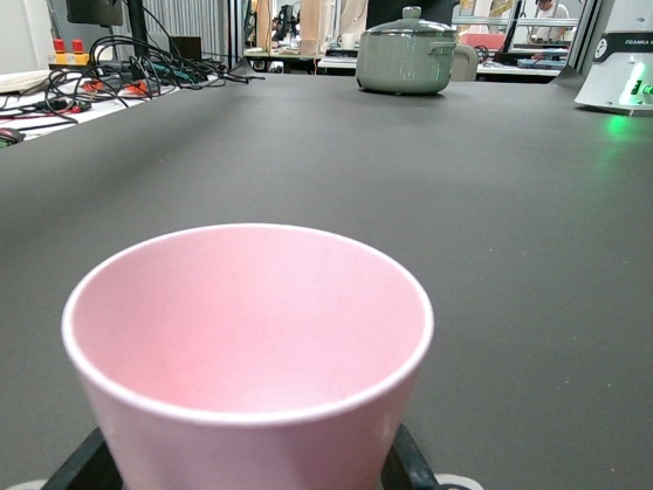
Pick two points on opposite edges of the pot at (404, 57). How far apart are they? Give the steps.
True span ~ 22.6 cm
Opposite edges: (360, 44), (451, 55)
Apparent span = sqrt((451 - 360)**2 + (55 - 44)**2) = 92 px
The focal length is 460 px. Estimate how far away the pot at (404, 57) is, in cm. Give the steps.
Distance from the camera = focal length * true span / apparent span = 460 * 22.6 / 92 = 113.0 cm
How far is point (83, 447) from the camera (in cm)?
13.7
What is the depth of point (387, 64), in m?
1.103
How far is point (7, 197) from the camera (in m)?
0.395
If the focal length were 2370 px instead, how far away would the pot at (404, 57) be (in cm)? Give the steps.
Distance from the camera = focal length * true span / apparent span = 2370 * 22.6 / 92 = 582.2 cm
